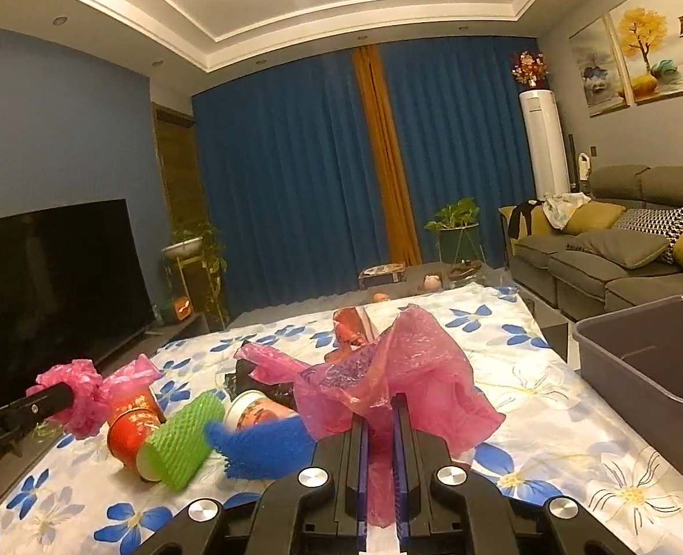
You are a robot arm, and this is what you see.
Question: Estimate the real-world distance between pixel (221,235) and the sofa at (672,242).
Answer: 3.58 meters

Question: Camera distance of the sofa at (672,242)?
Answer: 1.19 meters

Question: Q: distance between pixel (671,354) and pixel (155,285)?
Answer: 2.61 meters

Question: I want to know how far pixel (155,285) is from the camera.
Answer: 2.27 meters

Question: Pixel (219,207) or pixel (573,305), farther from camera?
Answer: Pixel (219,207)

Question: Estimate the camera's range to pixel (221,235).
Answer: 3.44 meters

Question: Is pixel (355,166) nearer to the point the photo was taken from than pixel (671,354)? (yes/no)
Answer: No

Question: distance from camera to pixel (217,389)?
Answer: 0.51 meters

